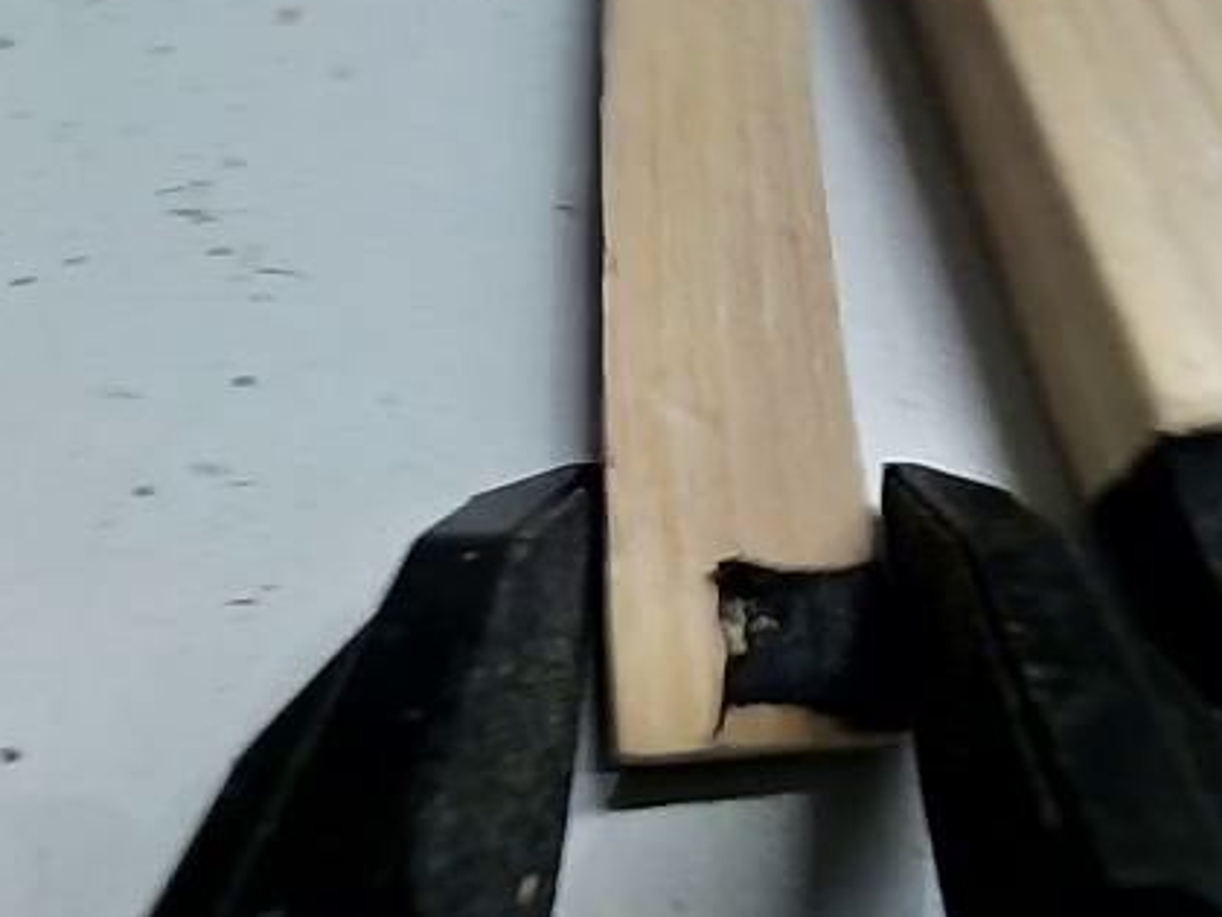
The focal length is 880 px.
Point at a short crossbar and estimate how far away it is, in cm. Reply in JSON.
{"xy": [705, 234], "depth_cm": 10.3}
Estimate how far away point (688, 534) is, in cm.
9.0
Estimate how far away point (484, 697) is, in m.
0.064
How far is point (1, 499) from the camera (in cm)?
10.0
